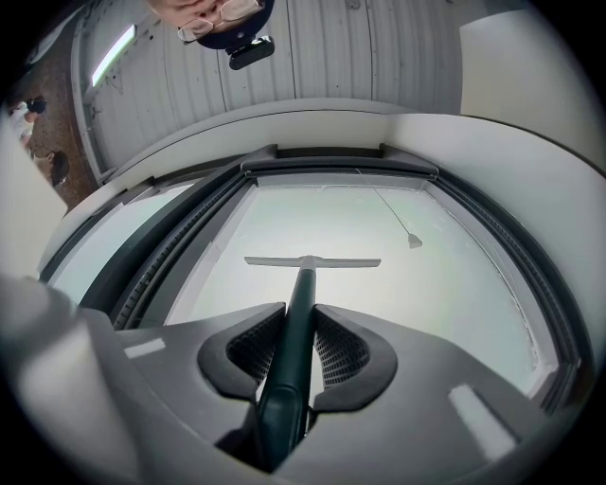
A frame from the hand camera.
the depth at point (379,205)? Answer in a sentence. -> The estimated depth of point (379,205) from the camera is 420 mm.
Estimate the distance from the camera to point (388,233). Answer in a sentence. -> The distance from the camera to point (388,233) comes out to 317 mm.
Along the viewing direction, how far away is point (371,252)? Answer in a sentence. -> Point (371,252) is at a depth of 276 mm.
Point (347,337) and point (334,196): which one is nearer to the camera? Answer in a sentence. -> Of point (347,337) and point (334,196), the shallower in depth is point (347,337).
